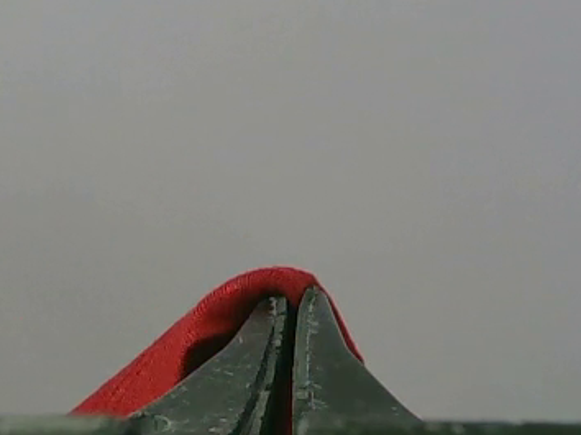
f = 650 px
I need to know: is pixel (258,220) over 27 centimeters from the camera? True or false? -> True.
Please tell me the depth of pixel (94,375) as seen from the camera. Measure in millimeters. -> 681 millimeters, roughly.
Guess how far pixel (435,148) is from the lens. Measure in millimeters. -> Roughly 499 millimeters.
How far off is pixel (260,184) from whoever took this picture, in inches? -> It's roughly 21 inches from the lens.
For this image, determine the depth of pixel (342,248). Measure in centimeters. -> Approximately 56 centimeters.
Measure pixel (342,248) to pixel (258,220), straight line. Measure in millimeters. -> Around 76 millimeters.
